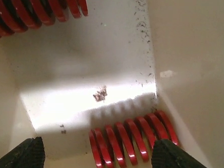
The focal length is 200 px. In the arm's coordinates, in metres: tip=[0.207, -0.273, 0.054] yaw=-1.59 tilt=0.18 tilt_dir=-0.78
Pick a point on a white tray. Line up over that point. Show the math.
White tray: pixel (197, 33)
Spot straight below the gripper: (92, 108)
Gap right in the image ≈ 0.039 m
Gap up in the image ≈ 0.055 m
Image right, in the arm's axes = (cos(yaw), sin(yaw)) = (cos(-1.59), sin(-1.59)) = (-0.019, -1.000)
Image up, in the arm's axes = (-sin(yaw), cos(yaw)) = (1.000, -0.019)
Move = gap right * image right + gap up * image up = 0.039 * (-0.019, -1.000) + 0.055 * (1.000, -0.019) = (0.054, -0.040) m
Target = tip + move = (0.207, -0.273) + (0.054, -0.040) = (0.261, -0.313) m
Length of the move = sqrt(0.054^2 + (-0.040)^2) = 0.067 m
Lined up to begin with (within 0.02 m)? 0.067 >= 0.02, so no
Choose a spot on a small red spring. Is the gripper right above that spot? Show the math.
Small red spring: pixel (131, 141)
Spot straight below the gripper: (92, 108)
Gap right in the image ≈ 0.022 m
Gap up in the image ≈ -0.013 m
Image right, in the arm's axes = (cos(yaw), sin(yaw)) = (cos(-1.59), sin(-1.59)) = (-0.019, -1.000)
Image up, in the arm's axes = (-sin(yaw), cos(yaw)) = (1.000, -0.019)
Move = gap right * image right + gap up * image up = 0.022 * (-0.019, -1.000) + (-0.013) * (1.000, -0.019) = (-0.013, -0.022) m
Target = tip + move = (0.207, -0.273) + (-0.013, -0.022) = (0.194, -0.295) m
Length of the move = sqrt((-0.013)^2 + (-0.022)^2) = 0.026 m
Lined up (within 0.02 m)? 0.026 >= 0.02, so no
